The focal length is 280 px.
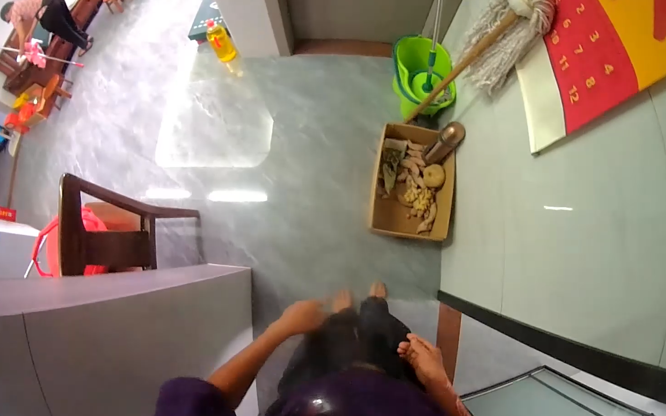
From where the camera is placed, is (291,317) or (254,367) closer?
(254,367)

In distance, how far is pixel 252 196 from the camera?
4.392ft

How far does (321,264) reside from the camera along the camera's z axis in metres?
1.277

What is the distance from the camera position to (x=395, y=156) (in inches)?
51.94

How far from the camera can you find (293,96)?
4.821 feet

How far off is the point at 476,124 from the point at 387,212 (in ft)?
1.880

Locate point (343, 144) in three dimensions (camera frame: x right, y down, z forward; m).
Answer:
(0.050, -0.320, 1.385)

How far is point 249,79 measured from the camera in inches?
58.36

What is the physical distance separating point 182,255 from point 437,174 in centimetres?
135.9

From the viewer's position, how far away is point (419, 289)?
1.267 m

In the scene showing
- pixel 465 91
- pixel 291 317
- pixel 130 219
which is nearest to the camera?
pixel 291 317

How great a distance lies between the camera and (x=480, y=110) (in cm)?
93.9

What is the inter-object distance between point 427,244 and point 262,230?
0.798 meters

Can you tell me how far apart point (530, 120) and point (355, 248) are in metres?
0.921

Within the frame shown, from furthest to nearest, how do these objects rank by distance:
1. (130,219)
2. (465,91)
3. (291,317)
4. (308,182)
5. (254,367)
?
(308,182) > (465,91) > (130,219) > (291,317) > (254,367)

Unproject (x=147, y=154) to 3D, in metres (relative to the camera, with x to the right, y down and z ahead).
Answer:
(-1.125, -0.316, 1.403)

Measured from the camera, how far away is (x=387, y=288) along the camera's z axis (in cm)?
126.6

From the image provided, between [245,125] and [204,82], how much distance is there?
0.454 meters

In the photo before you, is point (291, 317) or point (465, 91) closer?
point (291, 317)

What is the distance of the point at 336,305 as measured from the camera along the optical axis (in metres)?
1.213

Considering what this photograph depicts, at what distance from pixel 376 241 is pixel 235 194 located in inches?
28.61

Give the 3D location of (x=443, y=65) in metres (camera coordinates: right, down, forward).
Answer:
(0.495, -0.651, 1.092)
